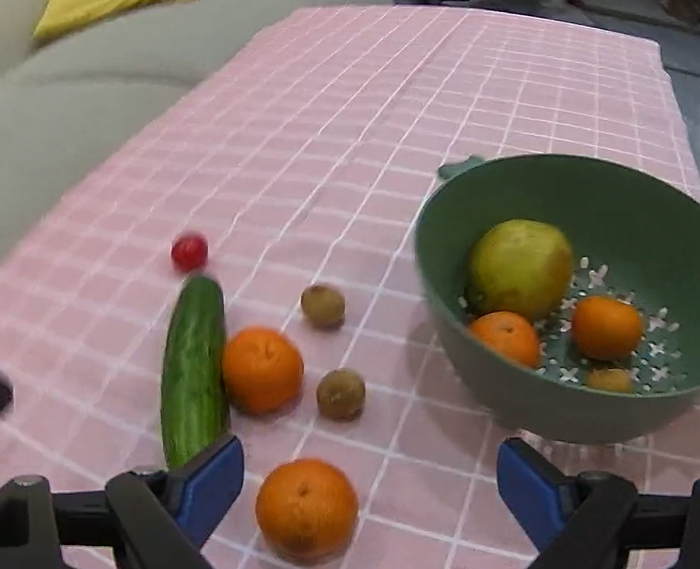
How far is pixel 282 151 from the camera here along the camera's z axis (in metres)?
0.537

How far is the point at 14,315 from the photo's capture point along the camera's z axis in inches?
15.43

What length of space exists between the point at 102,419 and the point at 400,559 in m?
0.200

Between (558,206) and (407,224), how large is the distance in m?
0.124

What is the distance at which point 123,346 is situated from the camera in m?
0.356

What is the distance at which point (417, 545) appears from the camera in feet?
0.794

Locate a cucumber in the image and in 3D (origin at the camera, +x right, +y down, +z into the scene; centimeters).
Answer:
(193, 370), at (-8.6, 4.6, 28.9)

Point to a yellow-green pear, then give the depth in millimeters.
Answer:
[520,266], 306 millimeters

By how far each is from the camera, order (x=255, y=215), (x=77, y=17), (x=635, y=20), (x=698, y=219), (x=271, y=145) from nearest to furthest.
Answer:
1. (x=698, y=219)
2. (x=255, y=215)
3. (x=271, y=145)
4. (x=77, y=17)
5. (x=635, y=20)

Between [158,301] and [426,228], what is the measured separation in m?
0.207

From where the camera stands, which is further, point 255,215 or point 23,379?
point 255,215

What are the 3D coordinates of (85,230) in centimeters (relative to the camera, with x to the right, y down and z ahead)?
(-24.9, -5.3, 47.1)

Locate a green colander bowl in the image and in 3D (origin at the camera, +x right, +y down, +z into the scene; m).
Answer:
(656, 195), at (0.201, -0.062, 0.318)

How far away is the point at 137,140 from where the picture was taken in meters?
0.605

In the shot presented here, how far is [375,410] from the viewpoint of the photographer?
304 millimetres

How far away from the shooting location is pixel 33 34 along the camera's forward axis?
109.4 centimetres

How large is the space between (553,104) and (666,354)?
38.4 cm

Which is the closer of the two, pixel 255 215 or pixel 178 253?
pixel 178 253

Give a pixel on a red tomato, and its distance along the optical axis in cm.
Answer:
[189,251], 39.8 cm

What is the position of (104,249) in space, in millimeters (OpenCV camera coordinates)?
(-213, -33, 443)

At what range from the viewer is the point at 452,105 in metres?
0.591
